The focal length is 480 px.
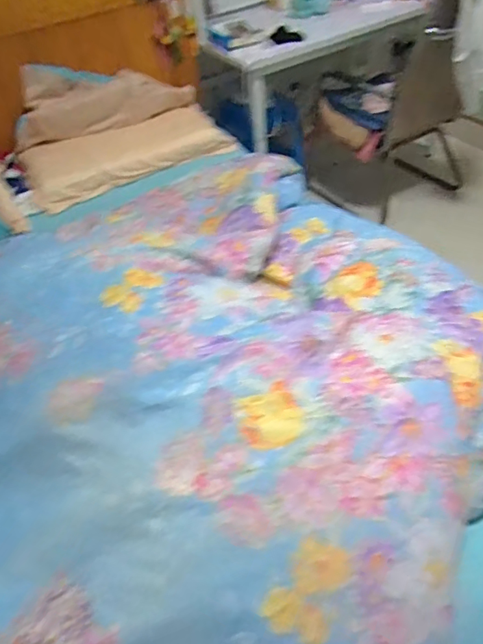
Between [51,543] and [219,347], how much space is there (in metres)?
0.403

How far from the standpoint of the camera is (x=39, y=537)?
760mm

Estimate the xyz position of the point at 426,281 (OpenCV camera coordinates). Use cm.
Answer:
(40.8, -8.9, 106.2)

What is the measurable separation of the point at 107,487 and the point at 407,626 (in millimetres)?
458

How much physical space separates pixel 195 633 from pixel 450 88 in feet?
6.970

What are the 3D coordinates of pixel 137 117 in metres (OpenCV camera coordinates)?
(-0.376, -0.744, 1.753)

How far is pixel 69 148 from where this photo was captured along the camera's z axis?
5.753 feet

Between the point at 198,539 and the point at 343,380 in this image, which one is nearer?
the point at 198,539

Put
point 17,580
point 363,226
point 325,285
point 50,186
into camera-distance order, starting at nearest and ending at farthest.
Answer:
point 17,580, point 325,285, point 363,226, point 50,186

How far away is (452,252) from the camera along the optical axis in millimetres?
2495

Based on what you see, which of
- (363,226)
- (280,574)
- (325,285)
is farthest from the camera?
(363,226)

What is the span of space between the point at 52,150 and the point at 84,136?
0.408ft

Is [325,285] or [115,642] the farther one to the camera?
[325,285]

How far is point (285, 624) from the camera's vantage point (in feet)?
2.004

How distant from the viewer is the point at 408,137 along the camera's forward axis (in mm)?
2093

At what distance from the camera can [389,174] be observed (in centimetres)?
230.5

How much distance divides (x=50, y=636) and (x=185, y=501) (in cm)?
26.2

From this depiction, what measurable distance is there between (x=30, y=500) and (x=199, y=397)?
336mm

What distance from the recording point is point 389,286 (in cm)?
108.1

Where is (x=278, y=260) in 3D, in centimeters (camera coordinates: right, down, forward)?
(9.5, -15.9, 125.1)

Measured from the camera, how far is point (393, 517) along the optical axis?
26.44 inches

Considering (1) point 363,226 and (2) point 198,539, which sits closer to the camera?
(2) point 198,539

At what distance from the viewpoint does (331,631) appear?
608 millimetres
